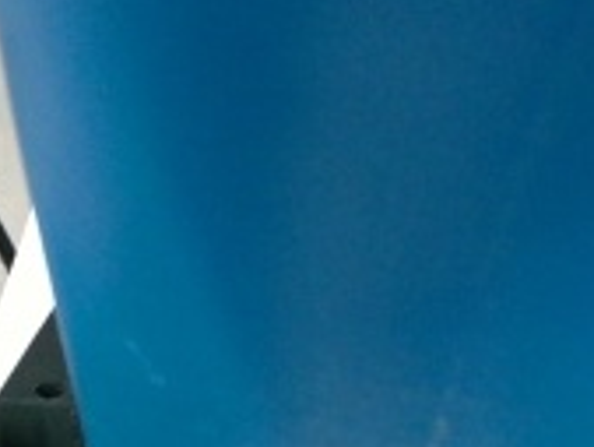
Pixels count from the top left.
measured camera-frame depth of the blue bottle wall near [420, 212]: 0.043 m.
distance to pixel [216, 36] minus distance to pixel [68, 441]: -0.038 m.
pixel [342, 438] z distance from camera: 0.054 m.
